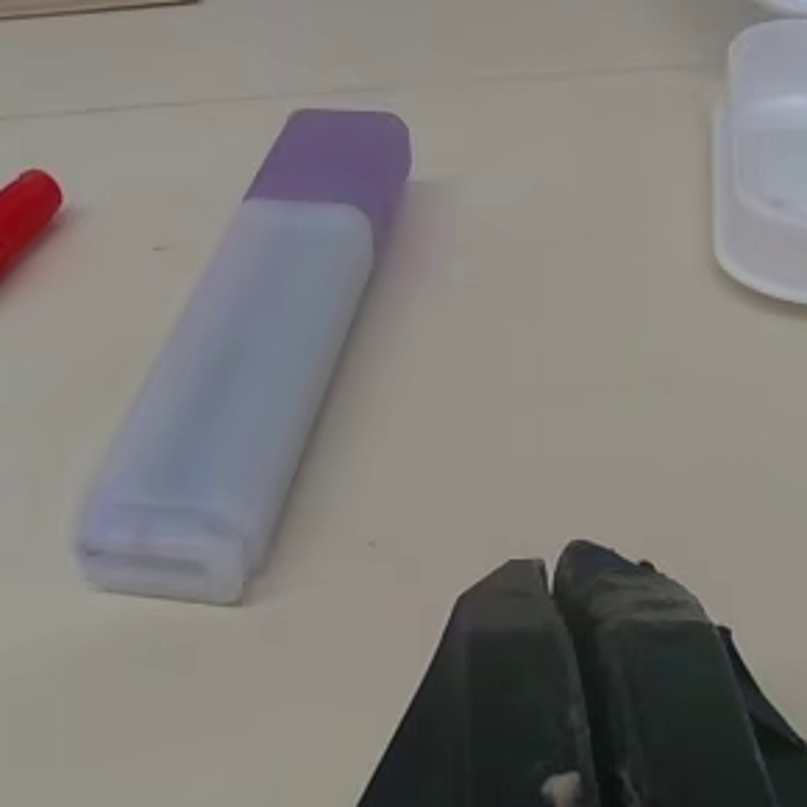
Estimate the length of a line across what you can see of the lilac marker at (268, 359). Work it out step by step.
True span ~ 2.7 cm
Endpoints: (177, 325), (325, 381)
Span in pixels = sqrt((325 - 177)**2 + (381 - 325)**2) = 158 px
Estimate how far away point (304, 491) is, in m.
0.180
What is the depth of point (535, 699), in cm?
7.0
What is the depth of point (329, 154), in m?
0.218
